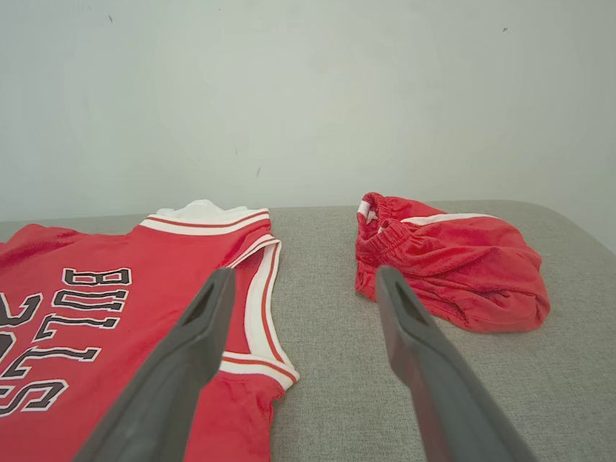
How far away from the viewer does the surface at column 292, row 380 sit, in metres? 0.225 meters
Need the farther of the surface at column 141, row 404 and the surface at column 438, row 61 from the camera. the surface at column 438, row 61
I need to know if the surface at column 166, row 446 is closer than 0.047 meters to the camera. no
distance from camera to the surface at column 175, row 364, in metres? 0.074 meters
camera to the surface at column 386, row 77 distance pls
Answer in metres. 0.525 meters
